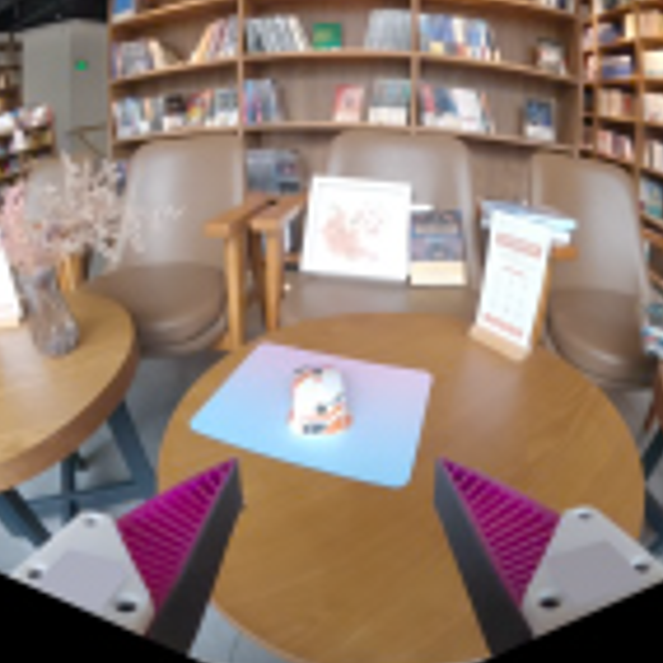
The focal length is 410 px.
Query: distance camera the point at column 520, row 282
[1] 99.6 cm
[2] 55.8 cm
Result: [2] 55.8 cm
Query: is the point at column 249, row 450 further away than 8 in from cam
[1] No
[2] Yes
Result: [2] Yes
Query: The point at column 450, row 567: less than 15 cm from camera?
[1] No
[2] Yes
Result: [1] No
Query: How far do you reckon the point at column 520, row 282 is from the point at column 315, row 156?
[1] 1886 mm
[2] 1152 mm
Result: [1] 1886 mm
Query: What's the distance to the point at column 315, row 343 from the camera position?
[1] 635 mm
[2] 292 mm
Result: [1] 635 mm
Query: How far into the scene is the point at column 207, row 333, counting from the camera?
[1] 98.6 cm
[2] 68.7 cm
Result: [1] 98.6 cm
